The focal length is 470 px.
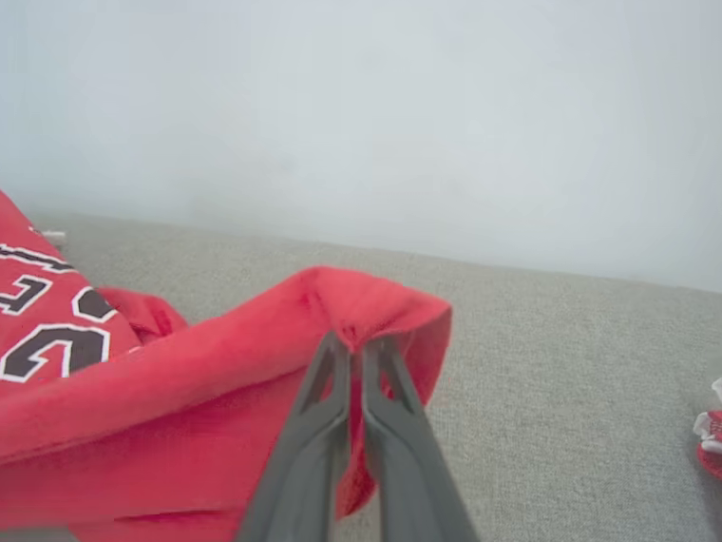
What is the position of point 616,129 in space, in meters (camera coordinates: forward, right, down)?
(0.448, 0.240, -0.132)

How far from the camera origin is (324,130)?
0.499 metres

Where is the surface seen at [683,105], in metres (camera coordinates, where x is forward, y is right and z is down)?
(0.427, 0.291, -0.149)

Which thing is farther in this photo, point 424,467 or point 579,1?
point 579,1

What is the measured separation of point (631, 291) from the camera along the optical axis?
14.11 inches

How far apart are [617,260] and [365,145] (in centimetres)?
30.2

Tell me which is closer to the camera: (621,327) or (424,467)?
(424,467)

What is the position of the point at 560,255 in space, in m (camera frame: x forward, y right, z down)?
(0.523, 0.223, -0.018)

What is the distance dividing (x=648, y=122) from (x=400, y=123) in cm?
23.1

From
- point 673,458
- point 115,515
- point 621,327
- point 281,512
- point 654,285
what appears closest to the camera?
point 281,512

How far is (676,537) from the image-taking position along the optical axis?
0.611 ft

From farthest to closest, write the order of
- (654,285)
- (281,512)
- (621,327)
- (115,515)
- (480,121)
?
(480,121) → (654,285) → (621,327) → (115,515) → (281,512)

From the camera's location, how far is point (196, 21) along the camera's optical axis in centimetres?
46.5

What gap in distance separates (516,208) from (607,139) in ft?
0.342

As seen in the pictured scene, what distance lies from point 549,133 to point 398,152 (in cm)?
14.7

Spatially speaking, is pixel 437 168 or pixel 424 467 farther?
pixel 437 168

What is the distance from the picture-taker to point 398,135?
487 millimetres

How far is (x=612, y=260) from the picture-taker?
20.24 inches

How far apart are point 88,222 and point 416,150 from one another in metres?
0.310

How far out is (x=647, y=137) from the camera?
17.55 inches

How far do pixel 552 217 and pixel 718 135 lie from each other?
16.0 centimetres

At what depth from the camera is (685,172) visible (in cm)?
45.5

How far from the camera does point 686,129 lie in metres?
0.437
